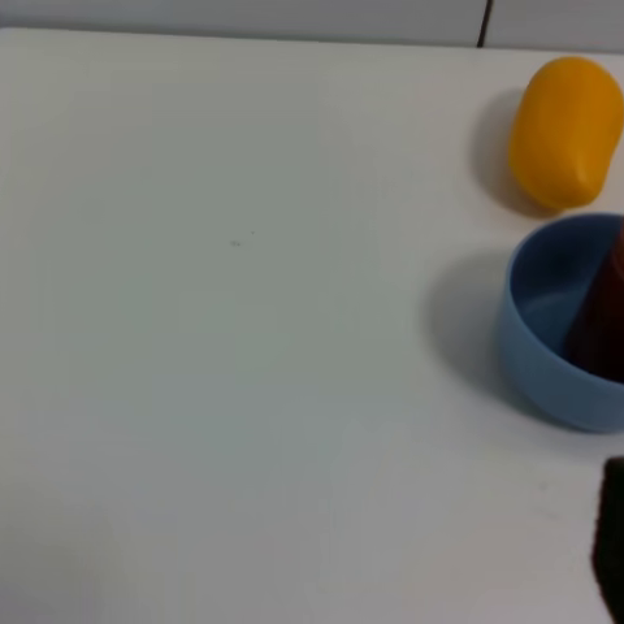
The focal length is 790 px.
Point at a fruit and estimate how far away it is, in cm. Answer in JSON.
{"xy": [566, 129], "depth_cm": 47.5}
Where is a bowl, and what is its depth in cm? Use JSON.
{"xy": [542, 369], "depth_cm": 38.5}
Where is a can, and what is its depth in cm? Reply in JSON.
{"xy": [619, 304], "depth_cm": 36.6}
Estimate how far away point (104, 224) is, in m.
0.51
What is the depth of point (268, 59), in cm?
61.1
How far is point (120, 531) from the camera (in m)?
0.38
